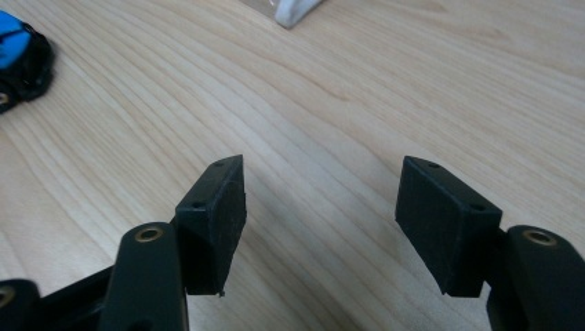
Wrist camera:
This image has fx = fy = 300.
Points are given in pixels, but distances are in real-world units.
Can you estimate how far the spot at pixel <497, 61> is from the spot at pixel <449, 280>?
around 13.6cm
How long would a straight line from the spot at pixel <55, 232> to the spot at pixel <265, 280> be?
around 8.3cm
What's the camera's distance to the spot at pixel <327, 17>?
around 17.4cm
